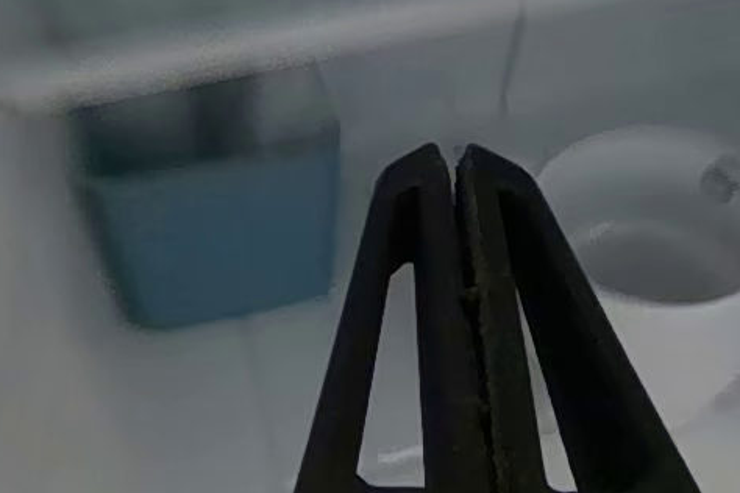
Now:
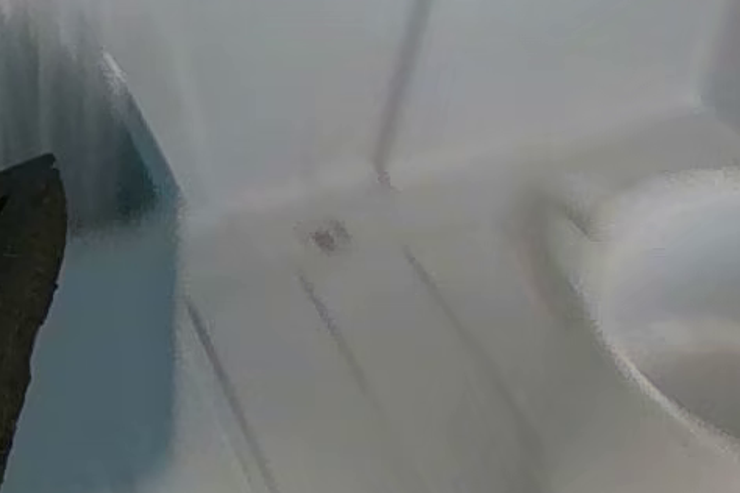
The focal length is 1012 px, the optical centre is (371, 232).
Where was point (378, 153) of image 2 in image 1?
[497, 96]
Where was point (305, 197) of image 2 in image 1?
[445, 124]
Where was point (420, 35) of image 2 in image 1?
[525, 18]
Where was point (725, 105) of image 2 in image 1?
out of view
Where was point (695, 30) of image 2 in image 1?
out of view
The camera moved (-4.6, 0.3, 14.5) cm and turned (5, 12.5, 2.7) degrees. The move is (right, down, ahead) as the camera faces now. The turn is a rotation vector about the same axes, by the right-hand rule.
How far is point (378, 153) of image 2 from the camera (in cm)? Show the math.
In image 1: (497, 96)
Lens distortion: small
Corrected for the turn = (497, 96) rotated by (-5, -12.5, -2.7) degrees = (271, 185)
Shift in x = 271 - 378 = -107 px
Pixels from centre = 271 - 371 = -100 px
Depth = (focal length * move right - pixels from centre * move ahead) / shift = (1012 * (-4.6) - (-100) * 14.5) / (-107) = (-4655.2 - (-1450)) / (-107) = -3205.2 / (-107) = 30.0 cm
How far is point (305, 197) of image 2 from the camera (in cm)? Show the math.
In image 1: (445, 124)
Lens distortion: small
Corrected for the turn = (445, 124) rotated by (-5, -12.5, -2.7) degrees = (220, 214)
Shift in x = 220 - 305 = -85 px
Pixels from centre = 220 - 371 = -151 px
Depth = (focal length * move right - pixels from centre * move ahead) / shift = (1012 * (-4.6) - (-151) * 14.5) / (-85) = (-4655.2 - (-2189.5)) / (-85) = -2465.7 / (-85) = 29.0 cm
